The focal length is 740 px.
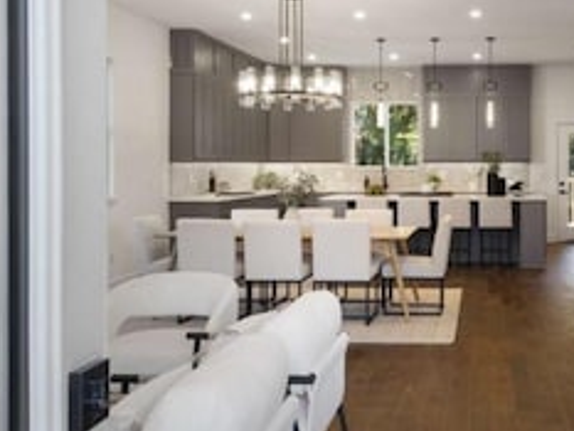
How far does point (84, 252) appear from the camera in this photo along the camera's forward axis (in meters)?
1.01

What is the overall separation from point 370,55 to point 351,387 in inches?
273

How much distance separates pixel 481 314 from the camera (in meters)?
6.52

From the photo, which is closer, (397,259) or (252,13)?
(397,259)

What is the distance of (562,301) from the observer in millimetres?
6918

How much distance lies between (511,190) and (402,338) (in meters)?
5.57

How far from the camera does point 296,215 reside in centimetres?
765

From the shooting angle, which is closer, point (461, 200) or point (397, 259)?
point (397, 259)

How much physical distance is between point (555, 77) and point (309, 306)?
966 centimetres

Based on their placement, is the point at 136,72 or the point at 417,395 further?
the point at 136,72

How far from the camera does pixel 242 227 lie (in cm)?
635

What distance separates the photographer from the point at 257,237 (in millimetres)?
6170

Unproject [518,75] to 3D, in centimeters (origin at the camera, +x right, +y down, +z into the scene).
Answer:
(355, -216, 1076)

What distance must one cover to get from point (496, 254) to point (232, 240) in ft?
15.4

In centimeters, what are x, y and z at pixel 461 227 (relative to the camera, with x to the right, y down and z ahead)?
(235, 17, 959)

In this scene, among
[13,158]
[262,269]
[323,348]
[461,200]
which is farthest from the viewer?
[461,200]

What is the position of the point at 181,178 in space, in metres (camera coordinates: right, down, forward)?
(-1.16, -0.46, 9.18)

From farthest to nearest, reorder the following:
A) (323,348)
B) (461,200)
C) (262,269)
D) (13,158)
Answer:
(461,200) > (262,269) > (323,348) > (13,158)

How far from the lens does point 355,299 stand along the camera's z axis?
24.5 ft

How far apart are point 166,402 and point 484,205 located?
7.80 m

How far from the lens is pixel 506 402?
13.5ft

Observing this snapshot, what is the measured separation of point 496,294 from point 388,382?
10.5ft

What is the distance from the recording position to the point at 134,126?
26.8 feet
